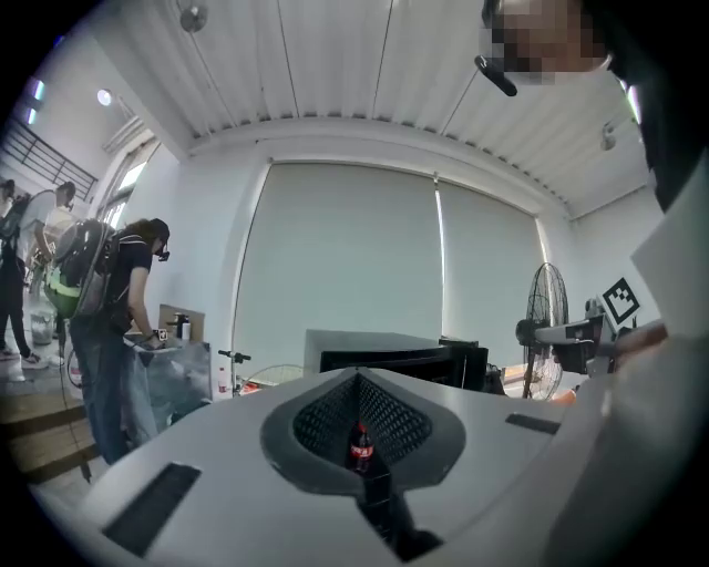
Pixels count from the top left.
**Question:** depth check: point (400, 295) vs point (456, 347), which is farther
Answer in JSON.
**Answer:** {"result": "point (400, 295)"}

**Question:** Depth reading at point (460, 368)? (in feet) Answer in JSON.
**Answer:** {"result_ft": 1.3}

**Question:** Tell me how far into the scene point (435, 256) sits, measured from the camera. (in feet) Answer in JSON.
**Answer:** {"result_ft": 4.6}

